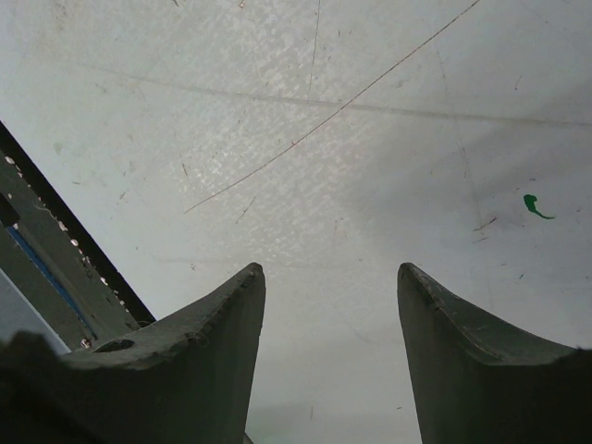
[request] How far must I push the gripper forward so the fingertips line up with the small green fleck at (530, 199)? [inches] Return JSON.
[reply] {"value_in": 0.6}
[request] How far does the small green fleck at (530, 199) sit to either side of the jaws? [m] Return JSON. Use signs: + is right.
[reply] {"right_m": 0.072}
